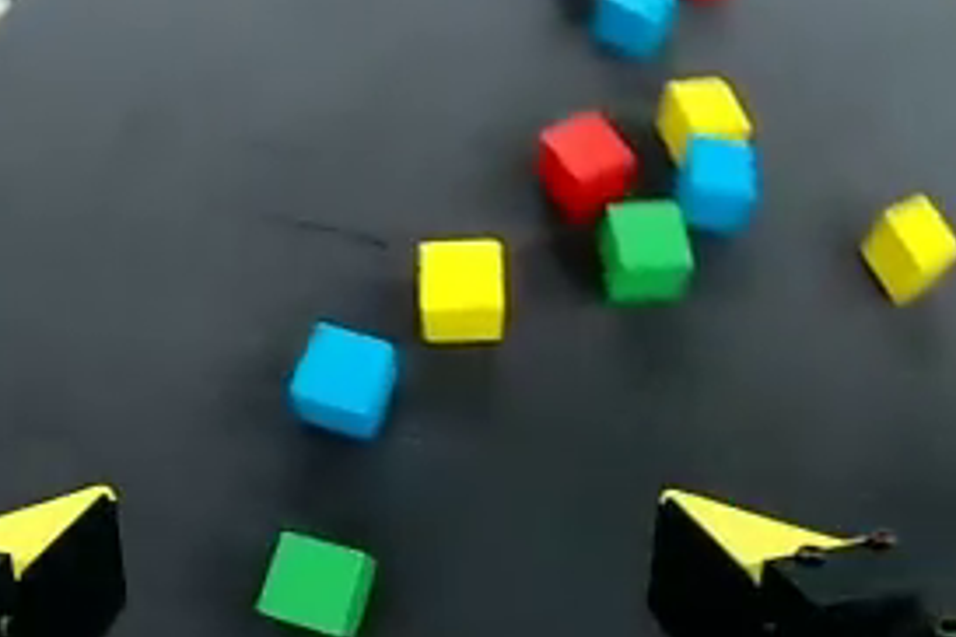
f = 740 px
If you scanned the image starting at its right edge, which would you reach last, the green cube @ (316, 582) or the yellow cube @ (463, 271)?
the green cube
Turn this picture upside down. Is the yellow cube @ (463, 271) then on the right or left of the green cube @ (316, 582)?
left
